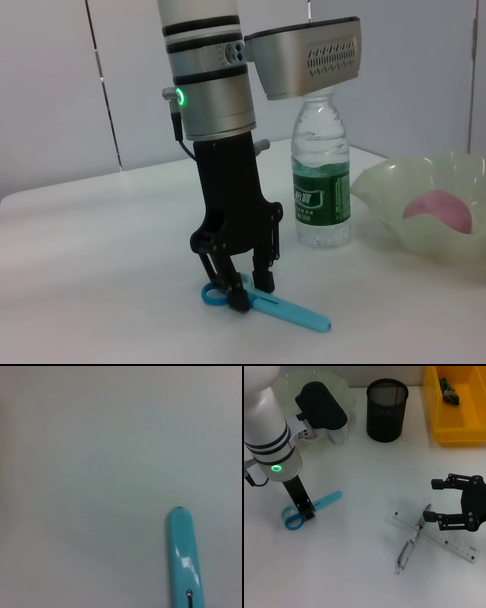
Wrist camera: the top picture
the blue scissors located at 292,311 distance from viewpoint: 37 cm
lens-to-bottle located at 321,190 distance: 46 cm
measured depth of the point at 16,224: 64 cm
